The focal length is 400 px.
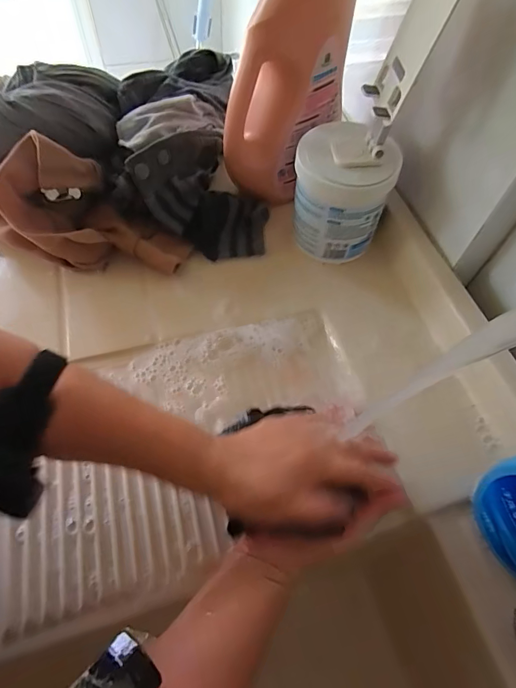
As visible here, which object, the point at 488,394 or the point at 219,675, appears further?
the point at 488,394

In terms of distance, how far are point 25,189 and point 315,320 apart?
35.2 cm

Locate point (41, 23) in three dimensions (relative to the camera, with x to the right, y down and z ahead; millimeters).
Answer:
(-750, -1112, 1387)

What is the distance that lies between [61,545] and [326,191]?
16.50 inches

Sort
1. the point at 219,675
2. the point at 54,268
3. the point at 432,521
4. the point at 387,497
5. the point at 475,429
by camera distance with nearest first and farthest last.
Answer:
the point at 219,675, the point at 387,497, the point at 432,521, the point at 475,429, the point at 54,268

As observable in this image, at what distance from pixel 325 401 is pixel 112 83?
461mm

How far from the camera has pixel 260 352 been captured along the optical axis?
452 millimetres

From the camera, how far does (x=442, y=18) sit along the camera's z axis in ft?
0.992

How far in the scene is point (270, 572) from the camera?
31.3cm

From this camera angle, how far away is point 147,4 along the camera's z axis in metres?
1.432

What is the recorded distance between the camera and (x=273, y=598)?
29.9 centimetres

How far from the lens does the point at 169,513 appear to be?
0.364 m

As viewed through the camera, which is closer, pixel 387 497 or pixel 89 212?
pixel 387 497

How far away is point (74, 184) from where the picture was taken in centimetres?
44.7

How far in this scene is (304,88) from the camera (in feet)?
1.445

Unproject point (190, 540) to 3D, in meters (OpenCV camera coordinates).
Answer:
(-0.059, 0.173, 0.353)

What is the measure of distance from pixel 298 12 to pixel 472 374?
0.400m

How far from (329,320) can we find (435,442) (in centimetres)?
17.7

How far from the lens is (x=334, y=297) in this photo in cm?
49.8

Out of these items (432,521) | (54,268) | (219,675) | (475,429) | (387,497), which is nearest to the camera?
(219,675)

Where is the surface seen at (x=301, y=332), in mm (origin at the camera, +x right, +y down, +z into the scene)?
(52, -14, 473)

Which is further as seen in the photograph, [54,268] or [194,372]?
[54,268]
